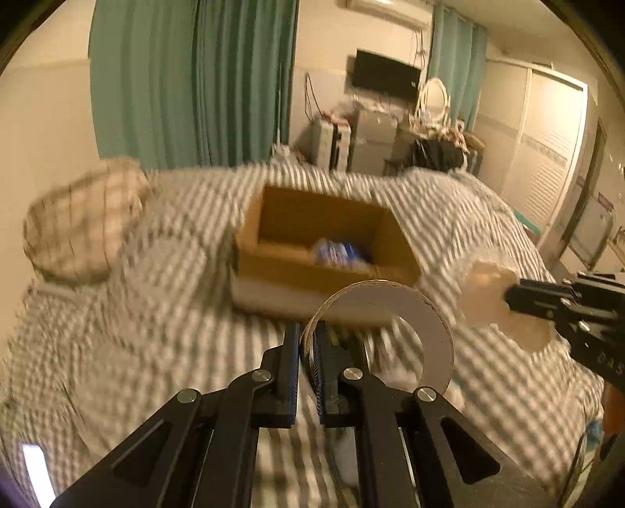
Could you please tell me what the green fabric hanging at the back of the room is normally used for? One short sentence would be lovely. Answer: Curtains are normally used to block light and give privacy.
Need to know the nearer one: the spot at (x=479, y=163) or the spot at (x=208, y=341). Answer: The spot at (x=208, y=341)
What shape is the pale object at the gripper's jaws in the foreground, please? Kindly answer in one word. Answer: Ring
Tell me the distance from the camera to the wall TV seen at (x=385, y=74). In cm, please. Roughly is fine. Answer: Around 170 cm
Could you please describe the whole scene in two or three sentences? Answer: The photo shows a bedroom, with a bed covered in checked bedding and an open cardboard box on it. Black gripper jaws in the foreground are at a pale ring-shaped object, and another black gripper reaches in from the right. Green curtains, a screen on the wall and a white wardrobe are in the background.
From the camera's point of view, which is nearer: the spot at (x=462, y=271) or the open cardboard box seen at (x=274, y=266)? Answer: The open cardboard box seen at (x=274, y=266)
The white tape roll seen at (x=434, y=332): less than 5 cm from camera? Answer: No
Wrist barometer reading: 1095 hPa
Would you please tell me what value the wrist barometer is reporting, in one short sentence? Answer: The wrist barometer is reporting 1095 hPa.
